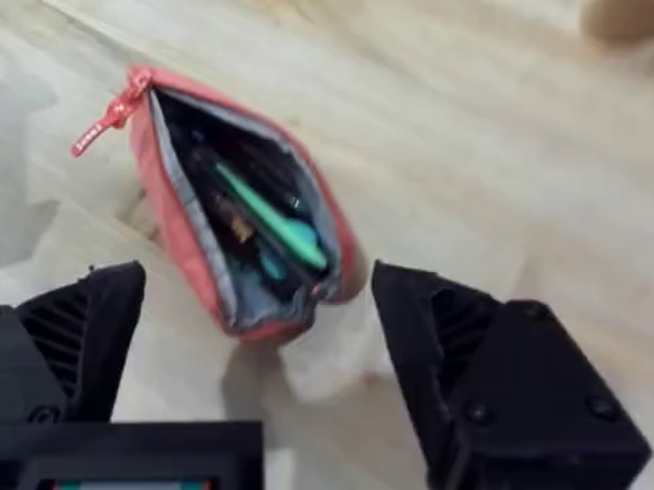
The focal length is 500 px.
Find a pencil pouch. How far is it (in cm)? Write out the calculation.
Pixel: (237, 204)
Opposite edges: (127, 77), (317, 303)
Size in pixels = √((317 - 127)² + (303 - 77)²) = 295 px
Actual size ≈ 19.9 cm
Depth = focal length × actual size / size in pixels = 500 × 19.9 / 295 = 33.7 cm
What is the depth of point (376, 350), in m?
0.343
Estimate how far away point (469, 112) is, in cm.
37.9
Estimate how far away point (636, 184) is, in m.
0.339
